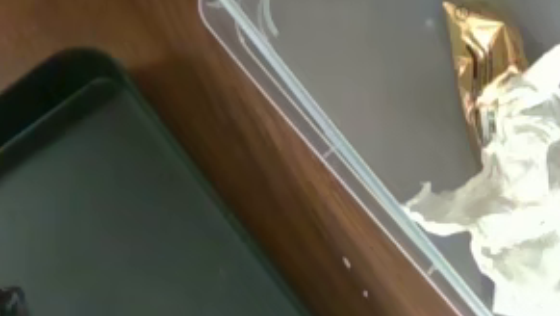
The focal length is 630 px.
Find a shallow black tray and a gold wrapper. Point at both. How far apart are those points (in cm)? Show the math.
Shallow black tray: at (58, 203), depth ≈ 33.6 cm
Gold wrapper: at (485, 39), depth ≈ 33.1 cm
Offset in the image plane ≈ 24.5 cm
Depth offset = 33.6 − 33.1 = 0.5 cm
Straight-line distance = √(offset in the image plane² + depth offset²) = √(24.5² + 0.5²) = 24.5 cm
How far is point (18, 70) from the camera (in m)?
0.345
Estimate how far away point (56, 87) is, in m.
0.328
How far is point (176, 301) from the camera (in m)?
0.334
